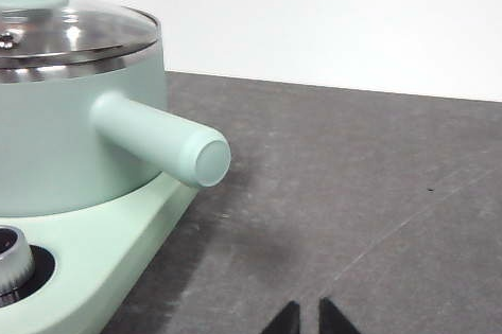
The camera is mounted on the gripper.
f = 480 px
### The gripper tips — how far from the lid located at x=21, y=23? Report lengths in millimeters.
My estimate: 245 millimeters.

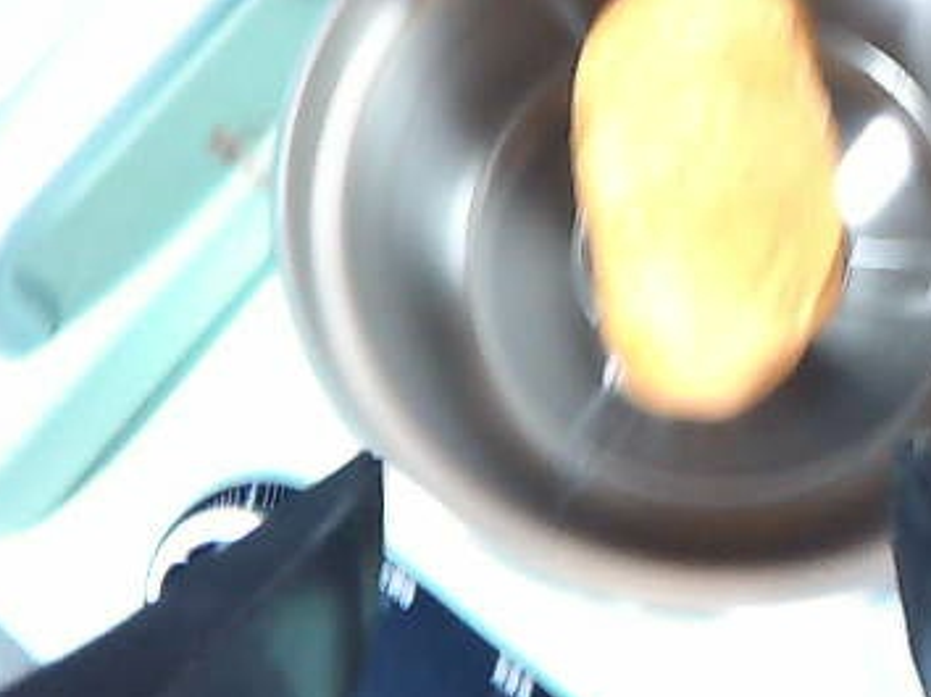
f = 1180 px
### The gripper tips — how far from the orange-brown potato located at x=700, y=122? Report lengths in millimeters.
My estimate: 97 millimeters.

